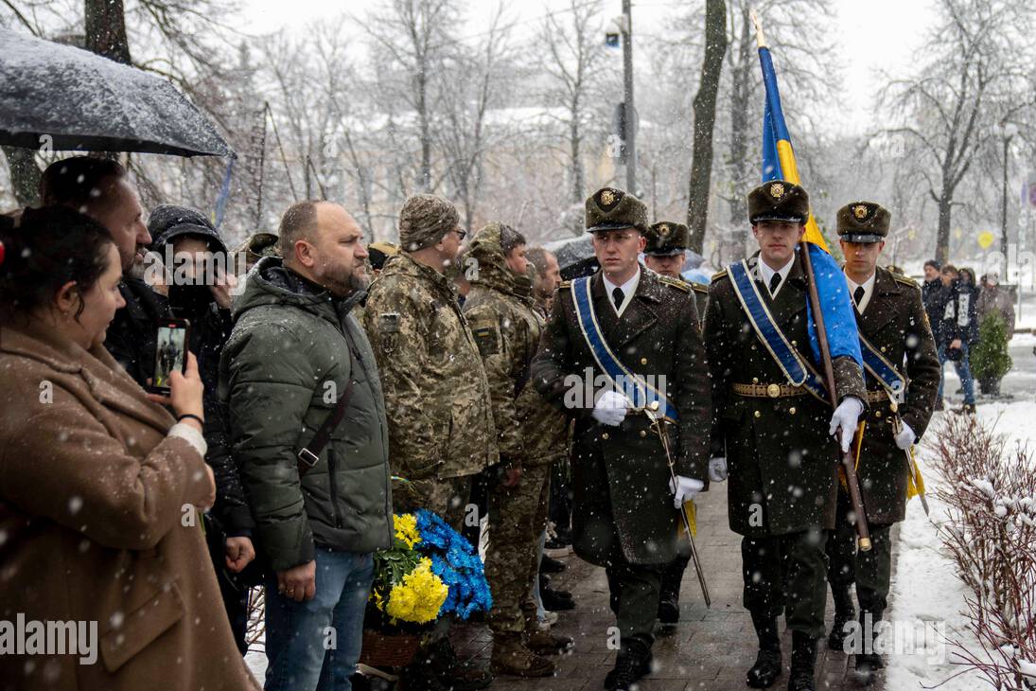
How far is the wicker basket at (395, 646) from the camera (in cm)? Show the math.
Edge pixels: (362, 641), (419, 647)
Physical size ≈ 24.8 cm
Size in the image = √((419 - 362)² + (647 - 641)²) = 57 px
Focal length ≈ 1040 px
Distance from the camera = focal length × physical size / size in the image = 1040 × 24.8 / 57 = 452.5 cm
